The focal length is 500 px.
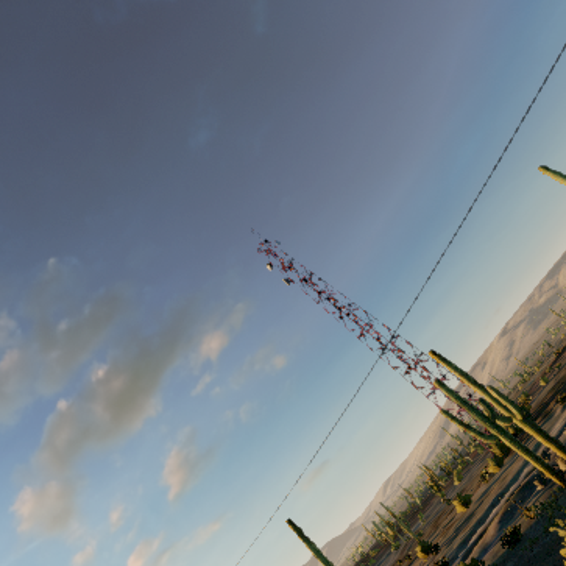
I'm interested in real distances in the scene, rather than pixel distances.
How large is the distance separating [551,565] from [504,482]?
36.9 meters

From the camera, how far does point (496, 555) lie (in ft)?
96.8

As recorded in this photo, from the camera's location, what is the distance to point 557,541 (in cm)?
2249

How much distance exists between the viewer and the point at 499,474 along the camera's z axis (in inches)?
2535

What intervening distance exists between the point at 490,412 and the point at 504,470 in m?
41.4

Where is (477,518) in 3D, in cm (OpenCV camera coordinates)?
(1842, 2220, 4925)

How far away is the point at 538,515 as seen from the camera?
27.2m

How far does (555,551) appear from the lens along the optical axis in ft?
71.1

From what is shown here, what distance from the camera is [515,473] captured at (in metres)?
51.8

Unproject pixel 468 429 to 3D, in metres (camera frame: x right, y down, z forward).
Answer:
(10.54, 8.27, 29.33)

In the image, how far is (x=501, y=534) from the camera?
33329mm

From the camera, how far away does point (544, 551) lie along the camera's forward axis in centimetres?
2297

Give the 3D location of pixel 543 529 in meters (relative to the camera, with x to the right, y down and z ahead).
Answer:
(12.06, 11.37, 24.24)

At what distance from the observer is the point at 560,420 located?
5259cm
